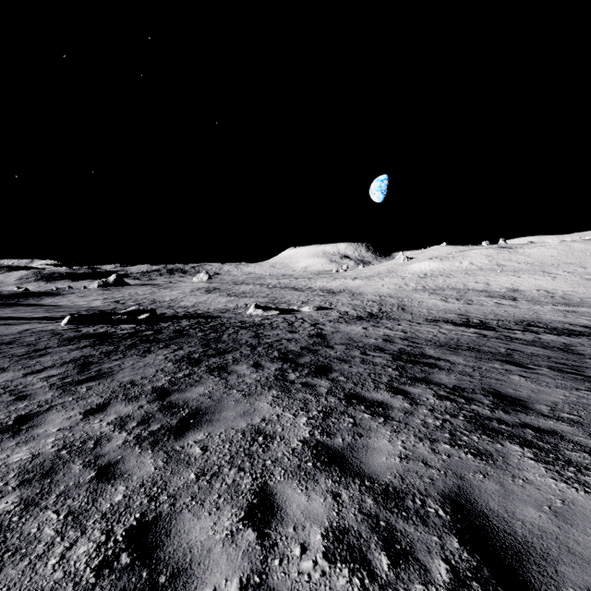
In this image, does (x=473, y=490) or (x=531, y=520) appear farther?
(x=473, y=490)

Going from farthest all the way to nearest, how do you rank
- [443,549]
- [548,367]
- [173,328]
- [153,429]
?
[173,328]
[548,367]
[153,429]
[443,549]

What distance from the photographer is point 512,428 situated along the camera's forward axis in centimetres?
435

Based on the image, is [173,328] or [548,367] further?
[173,328]

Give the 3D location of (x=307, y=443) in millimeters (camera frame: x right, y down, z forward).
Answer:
(172, 2049, 4086)

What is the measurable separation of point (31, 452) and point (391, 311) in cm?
3222

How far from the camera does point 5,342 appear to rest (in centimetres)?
1241

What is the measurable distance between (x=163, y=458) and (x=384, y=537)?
2.76 m

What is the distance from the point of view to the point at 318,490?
311 cm

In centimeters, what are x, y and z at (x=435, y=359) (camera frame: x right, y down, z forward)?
(446, 204, 941)

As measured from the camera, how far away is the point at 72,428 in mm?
4617

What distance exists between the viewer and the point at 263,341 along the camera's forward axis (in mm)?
13328

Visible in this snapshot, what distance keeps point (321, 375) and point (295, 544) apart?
17.1 ft

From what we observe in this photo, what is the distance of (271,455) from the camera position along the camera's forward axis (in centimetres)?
382

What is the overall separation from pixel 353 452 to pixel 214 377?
4547 mm

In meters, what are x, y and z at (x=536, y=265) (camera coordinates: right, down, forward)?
(43.97, -5.47, 53.81)

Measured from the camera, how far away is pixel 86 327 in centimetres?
1783

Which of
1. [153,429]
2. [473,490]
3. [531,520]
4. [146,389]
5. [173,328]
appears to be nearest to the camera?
[531,520]

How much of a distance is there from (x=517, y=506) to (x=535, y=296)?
44394 millimetres

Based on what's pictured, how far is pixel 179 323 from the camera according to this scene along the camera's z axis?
21000 mm

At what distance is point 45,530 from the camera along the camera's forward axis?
264 cm

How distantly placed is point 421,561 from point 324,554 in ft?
2.42

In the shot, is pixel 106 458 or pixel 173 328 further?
pixel 173 328
